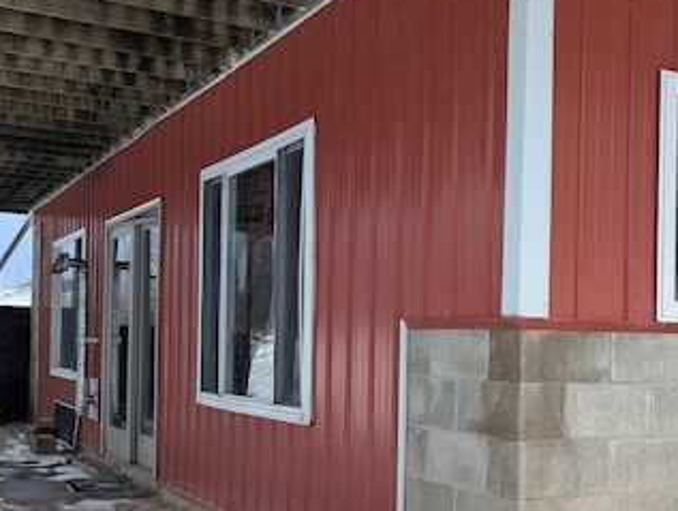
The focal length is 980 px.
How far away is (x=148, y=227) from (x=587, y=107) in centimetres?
568

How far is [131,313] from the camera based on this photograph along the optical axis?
886cm

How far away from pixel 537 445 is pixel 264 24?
3.46m

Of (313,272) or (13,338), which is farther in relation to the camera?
(13,338)

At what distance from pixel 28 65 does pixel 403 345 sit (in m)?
4.40

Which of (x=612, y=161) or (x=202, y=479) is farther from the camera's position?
(x=202, y=479)

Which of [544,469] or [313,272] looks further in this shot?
[313,272]

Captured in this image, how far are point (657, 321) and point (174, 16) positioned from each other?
375 cm

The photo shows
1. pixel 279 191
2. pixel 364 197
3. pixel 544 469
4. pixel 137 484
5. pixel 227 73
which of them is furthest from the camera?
pixel 137 484

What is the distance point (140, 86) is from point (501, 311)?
4919 mm

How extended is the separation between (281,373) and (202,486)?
64.7 inches

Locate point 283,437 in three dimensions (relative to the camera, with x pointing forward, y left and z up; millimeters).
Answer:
(5466, 307, -1018)

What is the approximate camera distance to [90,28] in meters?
6.59

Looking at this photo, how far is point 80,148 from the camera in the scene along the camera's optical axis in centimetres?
1026

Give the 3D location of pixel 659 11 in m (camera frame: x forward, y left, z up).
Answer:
(3.87, -1.28, 0.97)

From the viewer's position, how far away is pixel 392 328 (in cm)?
438

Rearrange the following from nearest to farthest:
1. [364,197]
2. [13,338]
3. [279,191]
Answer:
[364,197] < [279,191] < [13,338]

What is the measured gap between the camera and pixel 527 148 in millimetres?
3557

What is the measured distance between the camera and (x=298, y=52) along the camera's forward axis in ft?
18.6

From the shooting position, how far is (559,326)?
11.7ft

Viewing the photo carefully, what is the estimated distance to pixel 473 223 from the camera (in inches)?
151

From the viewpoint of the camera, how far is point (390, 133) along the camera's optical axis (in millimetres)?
4509

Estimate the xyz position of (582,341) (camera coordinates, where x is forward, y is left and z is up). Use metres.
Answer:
(3.59, -0.91, -0.32)
